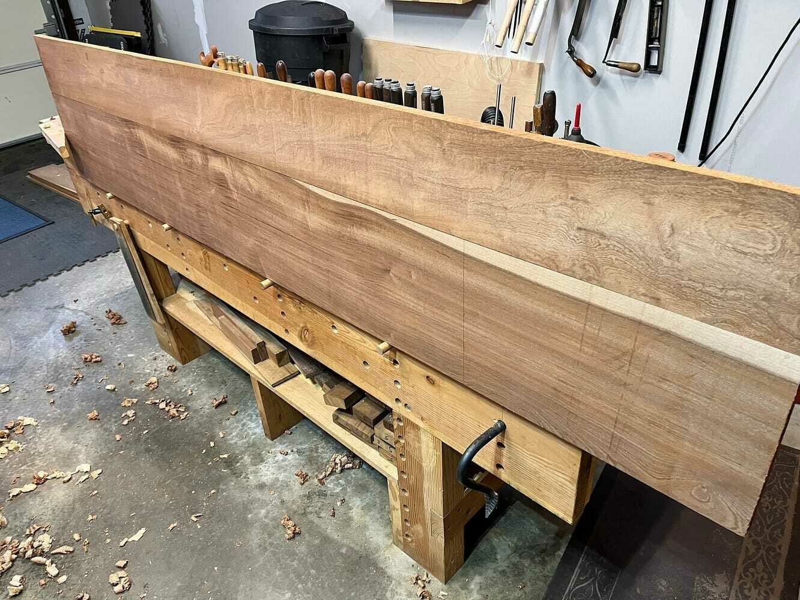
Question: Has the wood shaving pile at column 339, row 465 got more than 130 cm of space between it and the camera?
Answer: Yes.

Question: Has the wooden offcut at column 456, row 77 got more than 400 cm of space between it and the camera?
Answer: No.

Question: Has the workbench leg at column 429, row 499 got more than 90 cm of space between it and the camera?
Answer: Yes.

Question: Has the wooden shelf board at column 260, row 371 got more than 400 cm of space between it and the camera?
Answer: No.

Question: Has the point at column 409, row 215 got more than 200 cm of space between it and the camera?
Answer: No.

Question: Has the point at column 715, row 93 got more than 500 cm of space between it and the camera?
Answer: No.

